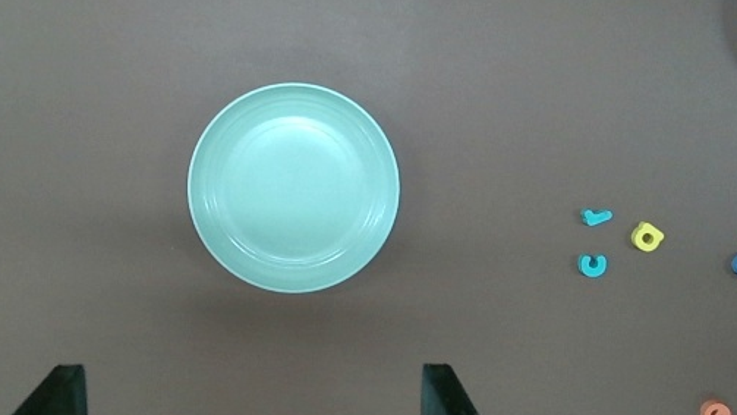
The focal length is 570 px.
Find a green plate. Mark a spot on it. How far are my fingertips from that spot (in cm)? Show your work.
Where the fingertips would meet: at (256, 376), depth: about 16.4 cm
Green plate: at (292, 188), depth: about 55.0 cm
Forward = object depth - fingertip depth = 55.0 - 16.4 = 38.6 cm
Right of the fingertips: about 1.1 cm
Down from the fingertips: about -3.7 cm
Total distance = sqrt(forward^2 + right^2 + down^2) = sqrt(38.6^2 + 1.1^2 + (-3.7)^2) = 38.8 cm
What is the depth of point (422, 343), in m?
0.57
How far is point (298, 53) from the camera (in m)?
0.55
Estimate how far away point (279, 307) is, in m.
0.57
